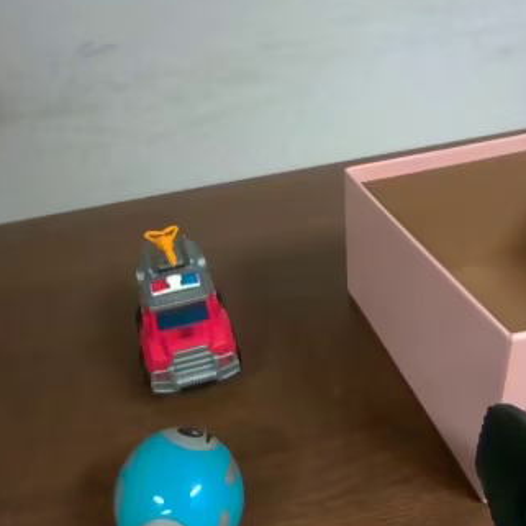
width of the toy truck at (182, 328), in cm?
~5.2 centimetres

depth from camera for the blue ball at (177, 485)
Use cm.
~22.6 centimetres

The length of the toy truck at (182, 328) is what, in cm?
~10.9 centimetres

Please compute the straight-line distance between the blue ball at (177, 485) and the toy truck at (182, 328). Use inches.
~4.8 inches

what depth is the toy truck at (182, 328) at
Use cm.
~33.6 centimetres

